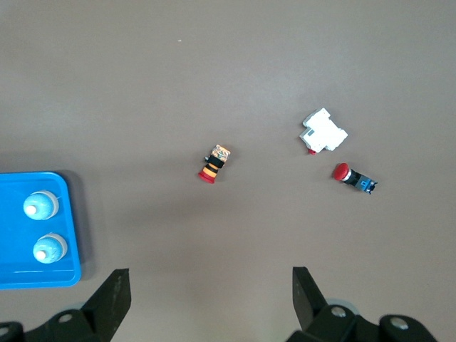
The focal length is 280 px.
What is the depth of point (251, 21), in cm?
52.7
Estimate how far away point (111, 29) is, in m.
0.54
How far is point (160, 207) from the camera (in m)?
0.60
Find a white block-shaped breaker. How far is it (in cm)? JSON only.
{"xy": [322, 135], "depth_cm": 53.3}
